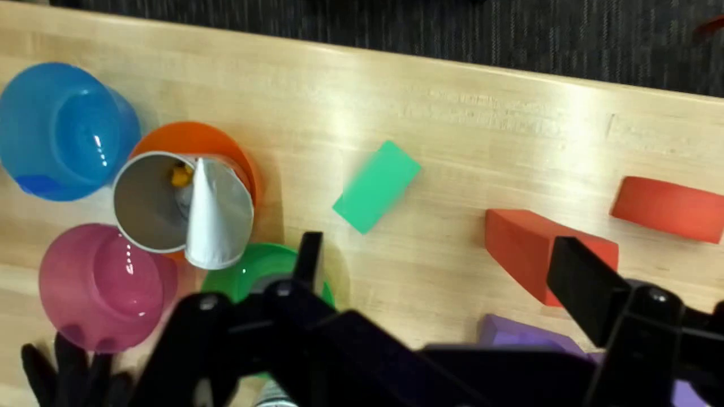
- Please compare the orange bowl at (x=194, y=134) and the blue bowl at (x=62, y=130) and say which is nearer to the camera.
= orange bowl
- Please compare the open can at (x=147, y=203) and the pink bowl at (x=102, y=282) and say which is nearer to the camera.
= open can
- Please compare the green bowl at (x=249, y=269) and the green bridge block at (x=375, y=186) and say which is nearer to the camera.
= green bridge block
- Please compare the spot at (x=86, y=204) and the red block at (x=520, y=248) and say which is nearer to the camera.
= red block at (x=520, y=248)
